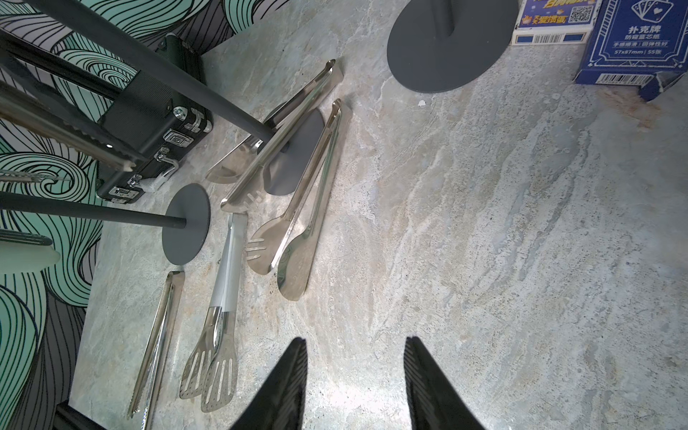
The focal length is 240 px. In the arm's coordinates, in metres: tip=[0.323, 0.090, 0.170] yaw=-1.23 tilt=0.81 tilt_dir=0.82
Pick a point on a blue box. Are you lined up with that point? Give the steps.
Blue box: at (636, 51)
Where the gripper would land if lowered vertically: (423, 305)
Gap right in the image ≈ 0.182 m
Gap up in the image ≈ 0.193 m
Image right, in the arm's axes = (cos(yaw), sin(yaw)) = (cos(-1.23), sin(-1.23)) = (0.334, -0.942)
Image up, in the arm's axes = (-sin(yaw), cos(yaw)) = (0.942, 0.334)
Move = gap right × image right + gap up × image up = 0.182 × (0.334, -0.942) + 0.193 × (0.942, 0.334) = (0.243, -0.107) m
Goal = tip + move = (0.323, 0.090) + (0.243, -0.107) = (0.566, -0.017) m
Distance to move = √(0.243² + (-0.107)²) = 0.266 m
Lined up (within 0.02 m)? 0.266 ≥ 0.02, so no
